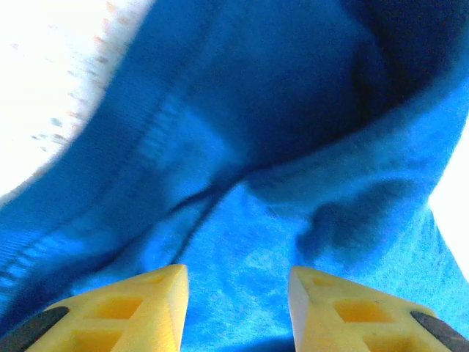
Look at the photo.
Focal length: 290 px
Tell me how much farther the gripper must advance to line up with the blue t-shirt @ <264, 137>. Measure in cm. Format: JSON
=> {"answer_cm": 3.2}
